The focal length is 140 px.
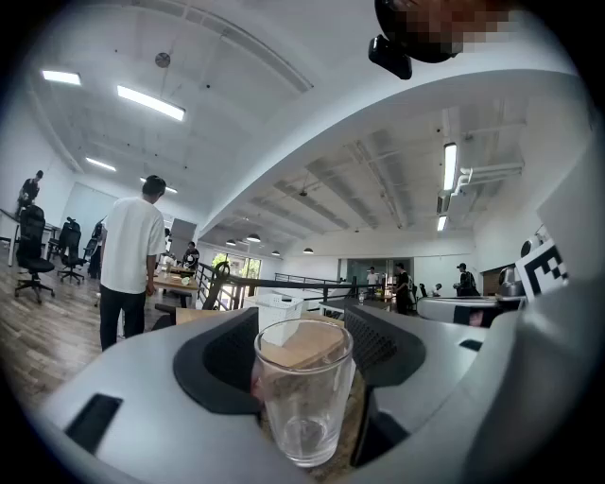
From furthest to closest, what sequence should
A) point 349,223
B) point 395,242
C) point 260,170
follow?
point 349,223 → point 395,242 → point 260,170

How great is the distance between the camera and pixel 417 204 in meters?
3.773

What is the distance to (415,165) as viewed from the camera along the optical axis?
7.935ft

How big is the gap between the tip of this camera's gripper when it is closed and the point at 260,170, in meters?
1.817

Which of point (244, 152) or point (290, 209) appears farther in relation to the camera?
point (290, 209)

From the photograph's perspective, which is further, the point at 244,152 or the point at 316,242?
the point at 316,242

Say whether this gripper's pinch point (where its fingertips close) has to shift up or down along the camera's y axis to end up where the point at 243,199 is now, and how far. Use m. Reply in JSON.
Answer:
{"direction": "up", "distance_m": 0.676}

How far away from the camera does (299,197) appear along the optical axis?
4.909 m

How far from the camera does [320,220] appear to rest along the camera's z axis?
6.827 metres

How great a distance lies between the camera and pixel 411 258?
201.80 inches

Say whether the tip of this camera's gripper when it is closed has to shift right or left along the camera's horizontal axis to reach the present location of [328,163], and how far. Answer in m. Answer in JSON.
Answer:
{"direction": "right", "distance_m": 0.655}

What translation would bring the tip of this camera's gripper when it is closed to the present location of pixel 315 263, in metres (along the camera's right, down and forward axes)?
(0.780, 1.288, 7.586)

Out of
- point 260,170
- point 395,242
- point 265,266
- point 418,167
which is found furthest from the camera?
point 265,266

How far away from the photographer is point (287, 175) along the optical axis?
1.474m

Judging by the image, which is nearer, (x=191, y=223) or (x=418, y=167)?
(x=418, y=167)

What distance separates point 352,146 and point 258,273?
7.248m

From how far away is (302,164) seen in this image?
129.8cm

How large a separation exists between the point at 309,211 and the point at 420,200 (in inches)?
161.44

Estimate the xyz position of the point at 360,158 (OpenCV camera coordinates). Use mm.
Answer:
(1216, -1642, 2554)

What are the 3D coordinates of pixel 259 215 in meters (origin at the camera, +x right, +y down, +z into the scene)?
(-1.906, -1.098, 6.380)

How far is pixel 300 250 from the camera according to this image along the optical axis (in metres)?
8.620

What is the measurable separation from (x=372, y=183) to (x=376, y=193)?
0.523 m

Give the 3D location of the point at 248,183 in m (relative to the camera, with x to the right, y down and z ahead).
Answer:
(-0.723, -0.756, 1.822)

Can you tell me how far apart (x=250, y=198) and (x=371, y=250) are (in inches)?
234.33

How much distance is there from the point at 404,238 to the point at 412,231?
0.493 metres

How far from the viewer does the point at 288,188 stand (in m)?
4.547

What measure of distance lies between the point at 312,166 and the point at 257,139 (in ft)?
4.634
